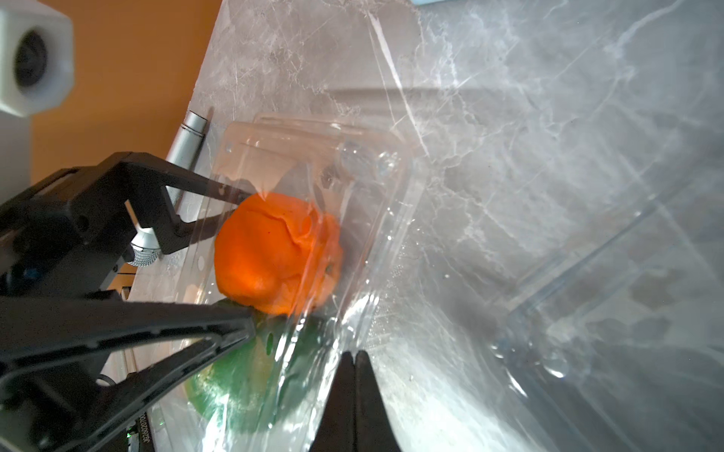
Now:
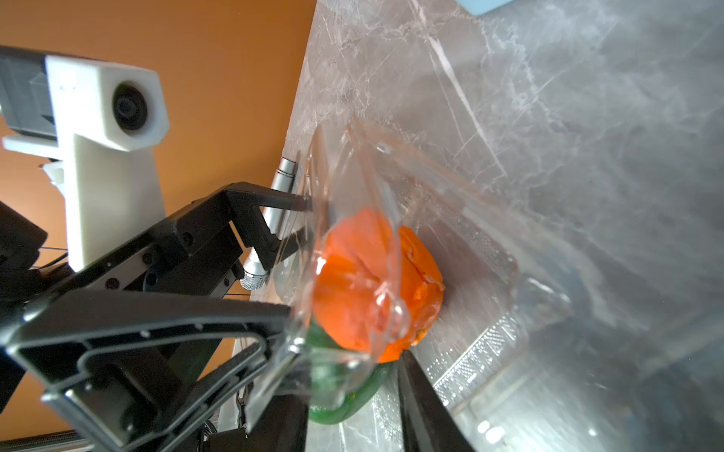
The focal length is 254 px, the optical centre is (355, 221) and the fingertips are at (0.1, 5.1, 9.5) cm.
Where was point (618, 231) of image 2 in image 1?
[504, 205]
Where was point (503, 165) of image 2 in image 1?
[426, 146]
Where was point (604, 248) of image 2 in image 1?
[493, 218]
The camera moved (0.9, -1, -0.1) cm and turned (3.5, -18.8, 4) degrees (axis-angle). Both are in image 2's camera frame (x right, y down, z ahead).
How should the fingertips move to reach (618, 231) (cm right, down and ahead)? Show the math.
Same point in image 1: (504, 205)
Lens distortion: small
Corrected for the turn = (504, 205) rotated by (-3.5, 18.8, -4) degrees = (646, 201)
Disparity in y = 201 − 231 = -30 px
Pixels from centre = 201 − 221 = -20 px
Depth = (focal length × move down − pixels from centre × move ahead) / disparity = (254 × (-1) − (-20) × (-0.1)) / (-30) = (-254 − 2) / (-30) = -256 / (-30) = 8.5 cm
Right of the camera = (x − centre x) × depth / focal length = (618 − 355) × 8.5 / 254 = 8.8 cm
Down from the camera = (y − centre y) × depth / focal length = (231 − 221) × 8.5 / 254 = 0.3 cm
Offset = (right, down, depth) − fingertips = (8.8, 0.3, 8.5) − (0.1, 5.1, 9.5) = (8.7, -4.8, -1.0) cm
Would the fingertips close on that exact spot? no
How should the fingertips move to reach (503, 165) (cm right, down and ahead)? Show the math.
Same point in image 1: (426, 146)
Lens distortion: small
Corrected for the turn = (426, 146) rotated by (-3.5, 18.8, -4) degrees = (520, 144)
Disparity in y = 144 − 165 = -21 px
Pixels from centre = 144 − 221 = -77 px
Depth = (focal length × move down − pixels from centre × move ahead) / disparity = (254 × (-1) − (-77) × (-0.1)) / (-21) = (-254 − 7.7) / (-21) = -261.7 / (-21) = 12.5 cm
Right of the camera ≈ 7.3 cm
Down from the camera ≈ -2.6 cm
Offset = (right, down, depth) − fingertips = (7.3, -2.6, 12.5) − (0.1, 5.1, 9.5) = (7.2, -7.7, 3.0) cm
Would the fingertips close on that exact spot? no
